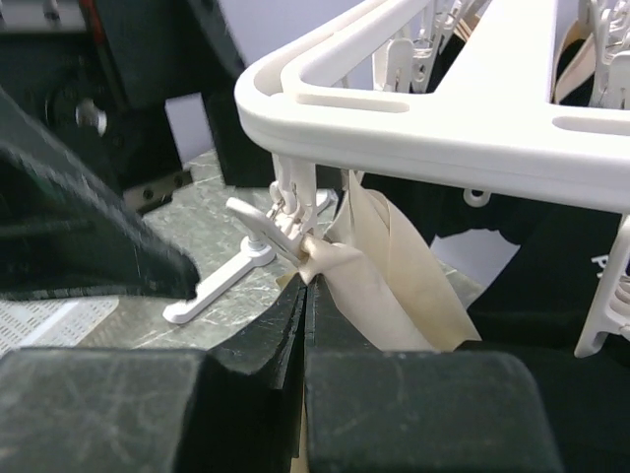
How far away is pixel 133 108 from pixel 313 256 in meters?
0.119

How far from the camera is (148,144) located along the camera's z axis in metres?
0.194

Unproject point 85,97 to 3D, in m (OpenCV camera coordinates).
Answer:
(-0.104, -0.060, 0.167)

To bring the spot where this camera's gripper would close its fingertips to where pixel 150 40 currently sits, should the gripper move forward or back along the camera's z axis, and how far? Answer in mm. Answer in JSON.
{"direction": "forward", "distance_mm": 28}

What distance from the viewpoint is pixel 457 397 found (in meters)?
0.031

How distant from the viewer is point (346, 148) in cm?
9.8

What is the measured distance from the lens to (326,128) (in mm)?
98

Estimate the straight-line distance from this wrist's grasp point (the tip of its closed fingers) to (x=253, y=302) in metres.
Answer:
0.491

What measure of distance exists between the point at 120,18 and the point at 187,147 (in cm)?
78.0

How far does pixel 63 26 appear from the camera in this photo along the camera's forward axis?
15.5cm

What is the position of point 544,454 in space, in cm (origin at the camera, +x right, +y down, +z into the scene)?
(1.7, 1.6, 2.9)

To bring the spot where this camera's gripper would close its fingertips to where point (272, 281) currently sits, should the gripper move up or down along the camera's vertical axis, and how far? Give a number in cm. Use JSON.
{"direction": "down", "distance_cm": 5.9}

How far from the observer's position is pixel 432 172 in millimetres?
91

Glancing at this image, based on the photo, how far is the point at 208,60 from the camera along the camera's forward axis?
0.189m

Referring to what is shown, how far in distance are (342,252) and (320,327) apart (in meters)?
0.053

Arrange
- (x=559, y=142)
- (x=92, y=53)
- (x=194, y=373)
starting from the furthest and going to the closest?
(x=92, y=53) > (x=559, y=142) > (x=194, y=373)

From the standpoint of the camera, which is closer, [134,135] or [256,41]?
[134,135]

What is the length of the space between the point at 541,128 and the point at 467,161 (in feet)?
0.055

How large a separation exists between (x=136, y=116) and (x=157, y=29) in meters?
0.042

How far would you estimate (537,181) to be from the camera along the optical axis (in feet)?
0.266

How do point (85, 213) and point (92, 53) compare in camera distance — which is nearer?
point (85, 213)

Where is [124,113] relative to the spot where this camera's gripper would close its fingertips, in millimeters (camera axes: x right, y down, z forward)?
(-89, -76, 33)

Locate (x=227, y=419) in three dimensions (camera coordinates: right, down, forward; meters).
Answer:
(-0.010, 0.020, 0.042)

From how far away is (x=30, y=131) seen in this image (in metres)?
0.110

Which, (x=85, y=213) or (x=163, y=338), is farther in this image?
(x=163, y=338)

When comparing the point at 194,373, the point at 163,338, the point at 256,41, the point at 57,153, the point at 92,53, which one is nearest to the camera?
the point at 194,373
